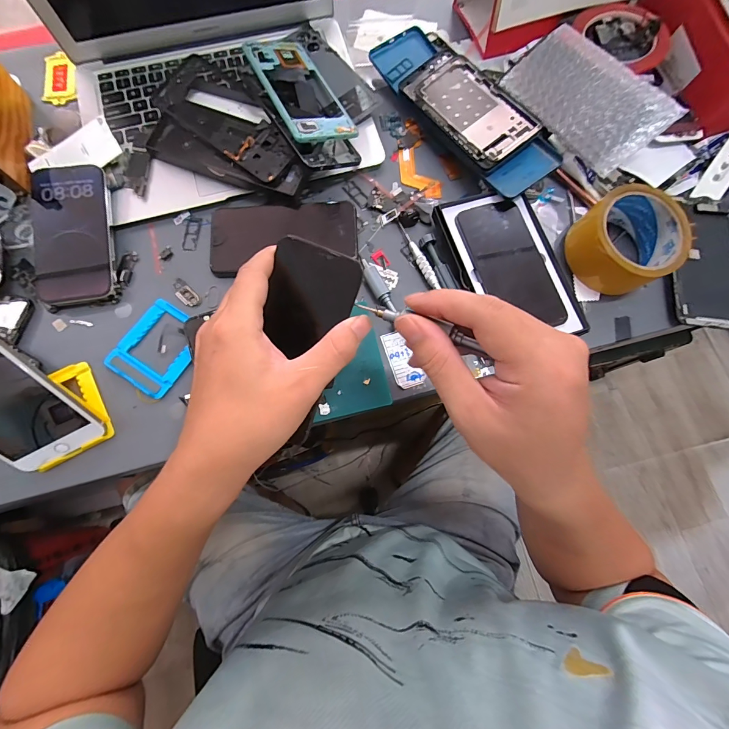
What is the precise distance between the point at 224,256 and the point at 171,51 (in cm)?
28.5

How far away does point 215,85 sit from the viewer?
407mm

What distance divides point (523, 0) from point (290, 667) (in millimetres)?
696

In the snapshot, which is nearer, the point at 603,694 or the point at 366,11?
the point at 603,694

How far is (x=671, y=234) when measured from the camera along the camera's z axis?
1.147 ft

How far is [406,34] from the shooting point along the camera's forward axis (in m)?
0.433

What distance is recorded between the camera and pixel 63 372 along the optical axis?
0.333 m

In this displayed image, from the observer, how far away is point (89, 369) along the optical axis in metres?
0.344

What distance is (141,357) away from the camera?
1.130 ft

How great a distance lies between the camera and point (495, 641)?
24.2 centimetres

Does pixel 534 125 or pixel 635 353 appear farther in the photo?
pixel 635 353

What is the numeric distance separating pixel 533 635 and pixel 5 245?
590 millimetres

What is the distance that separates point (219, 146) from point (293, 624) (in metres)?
0.478

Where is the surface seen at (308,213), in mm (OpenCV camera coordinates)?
(-62, -166, 386)

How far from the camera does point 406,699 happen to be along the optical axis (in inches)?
8.27

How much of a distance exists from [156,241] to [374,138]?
0.272 meters

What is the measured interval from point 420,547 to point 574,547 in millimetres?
185

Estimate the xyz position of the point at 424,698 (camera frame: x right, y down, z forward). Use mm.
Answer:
(36, 201, 210)

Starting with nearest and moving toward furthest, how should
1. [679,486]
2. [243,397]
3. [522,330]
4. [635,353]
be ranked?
[522,330] < [243,397] < [635,353] < [679,486]

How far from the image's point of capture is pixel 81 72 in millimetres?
414

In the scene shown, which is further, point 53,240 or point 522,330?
point 53,240

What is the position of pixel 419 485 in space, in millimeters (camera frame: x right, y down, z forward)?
(89, 198, 571)

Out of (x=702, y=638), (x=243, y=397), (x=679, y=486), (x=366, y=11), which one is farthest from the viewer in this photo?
(x=679, y=486)
